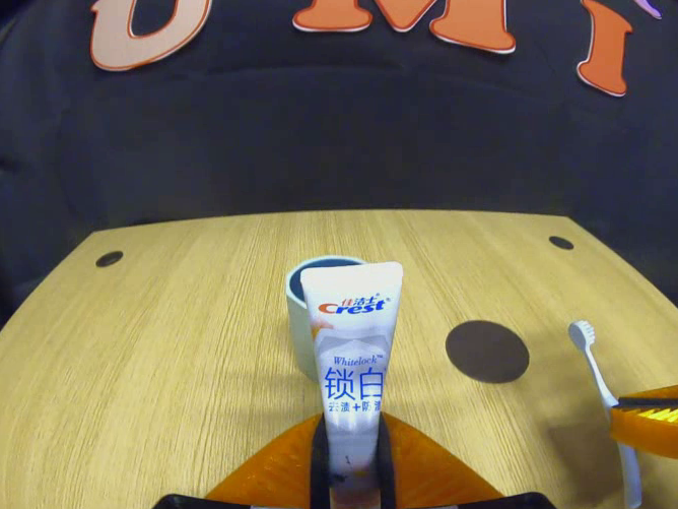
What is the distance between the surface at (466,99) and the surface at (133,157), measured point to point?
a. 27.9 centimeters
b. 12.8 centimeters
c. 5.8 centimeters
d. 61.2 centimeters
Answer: d. 61.2 centimeters
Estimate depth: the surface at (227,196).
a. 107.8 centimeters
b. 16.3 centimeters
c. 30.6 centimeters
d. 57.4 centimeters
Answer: d. 57.4 centimeters
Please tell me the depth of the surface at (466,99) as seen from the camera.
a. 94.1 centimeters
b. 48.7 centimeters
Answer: b. 48.7 centimeters
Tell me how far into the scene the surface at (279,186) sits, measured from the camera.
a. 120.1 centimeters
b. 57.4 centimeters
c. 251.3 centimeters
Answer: b. 57.4 centimeters
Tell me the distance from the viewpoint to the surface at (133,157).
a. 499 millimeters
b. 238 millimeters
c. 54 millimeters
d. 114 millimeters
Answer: a. 499 millimeters
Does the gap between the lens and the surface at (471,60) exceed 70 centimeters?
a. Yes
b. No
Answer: b. No
